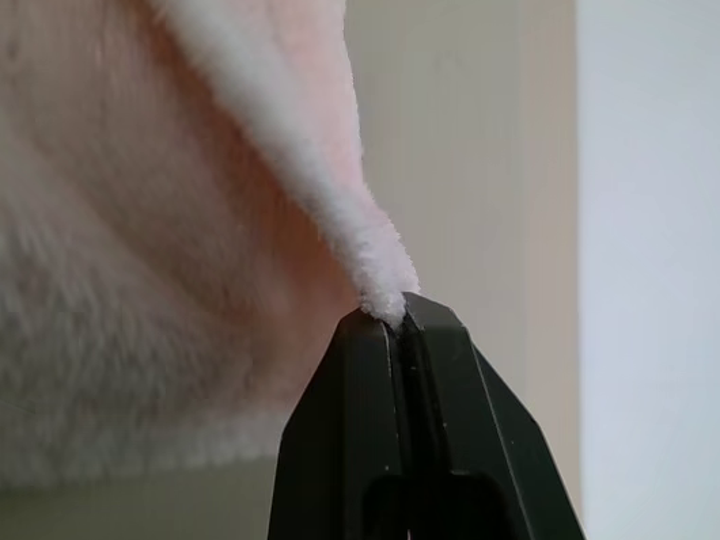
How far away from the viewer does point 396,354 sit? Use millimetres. Approximately 75 millimeters.
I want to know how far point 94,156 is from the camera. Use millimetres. Approximately 69 millimeters.
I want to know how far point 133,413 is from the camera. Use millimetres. Approximately 70 millimeters.
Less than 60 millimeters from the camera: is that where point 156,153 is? No.
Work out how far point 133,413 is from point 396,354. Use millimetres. Approximately 37 millimeters.
